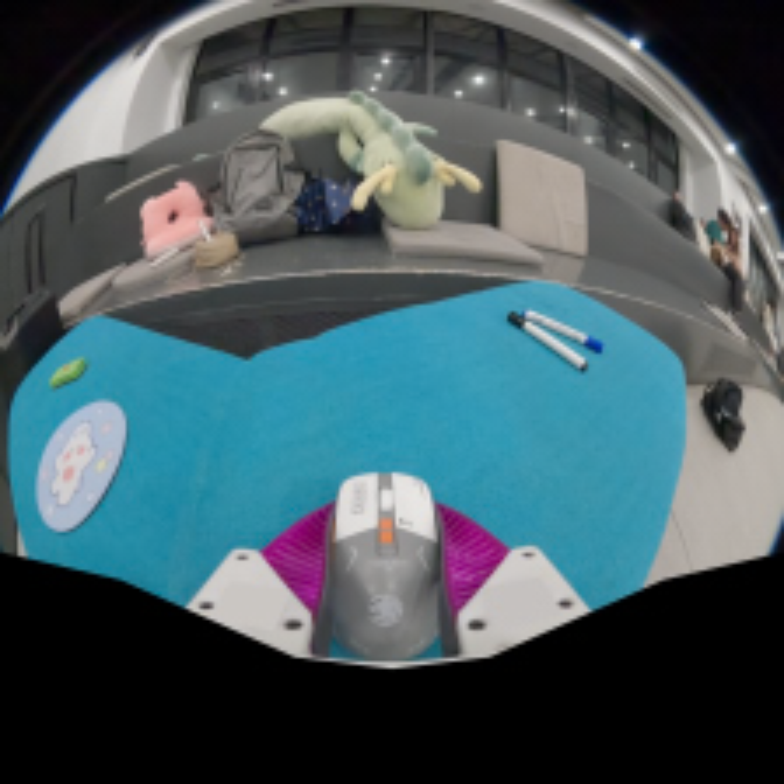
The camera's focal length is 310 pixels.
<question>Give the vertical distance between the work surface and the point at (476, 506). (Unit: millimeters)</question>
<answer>0</answer>
